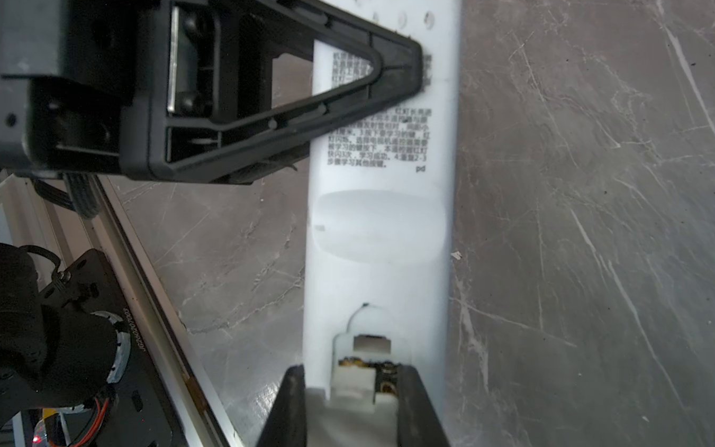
Need depth of the battery at pixel (386,372) from the camera.

Roughly 9.4 centimeters.

Taking depth into account, what's the distance between the surface at (336,155) and the battery at pixel (386,372)?

About 6.0 centimeters.

Does the surface at (383,123) sit beyond the 7 centimeters mark from the camera?

Yes.

Depth to the surface at (282,232), please.

The surface at (282,232) sits about 32.0 centimeters away.

